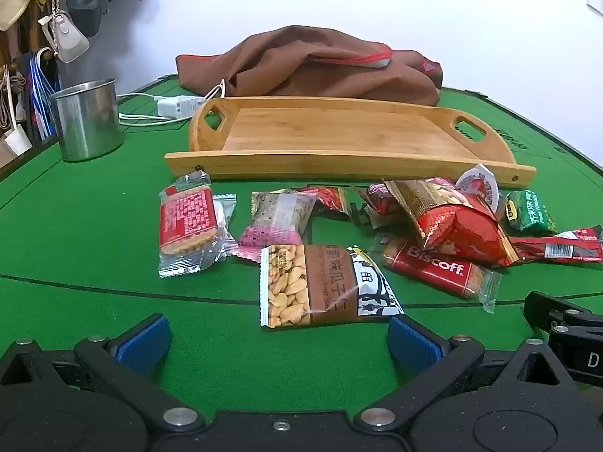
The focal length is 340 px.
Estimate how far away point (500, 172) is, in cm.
28.8
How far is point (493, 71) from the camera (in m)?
0.84
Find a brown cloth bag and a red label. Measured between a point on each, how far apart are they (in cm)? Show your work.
Brown cloth bag: pixel (289, 59), depth ≈ 45.8 cm
Red label: pixel (188, 214), depth ≈ 20.2 cm
Offset across the image ≈ 26.3 cm
Depth offset = 45.8 − 20.2 = 25.6 cm
Distance = √(offset across the image² + depth offset²) = √(26.3² + 25.6²) = 36.7 cm
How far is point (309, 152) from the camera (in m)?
0.28
